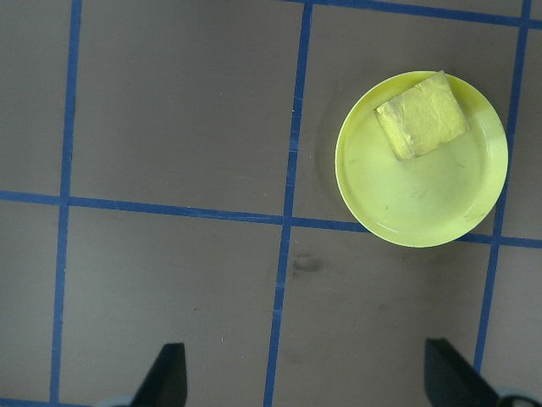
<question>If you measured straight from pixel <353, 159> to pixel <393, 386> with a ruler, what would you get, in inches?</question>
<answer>10.6 inches.</answer>
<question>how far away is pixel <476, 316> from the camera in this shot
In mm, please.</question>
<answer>454 millimetres.</answer>
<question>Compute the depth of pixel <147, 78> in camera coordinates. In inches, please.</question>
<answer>16.6 inches.</answer>
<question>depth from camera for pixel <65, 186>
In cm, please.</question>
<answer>42.8 centimetres.</answer>
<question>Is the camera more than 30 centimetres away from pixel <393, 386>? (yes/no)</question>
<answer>Yes.</answer>
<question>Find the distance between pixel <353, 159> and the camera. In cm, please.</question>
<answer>43.1 centimetres.</answer>
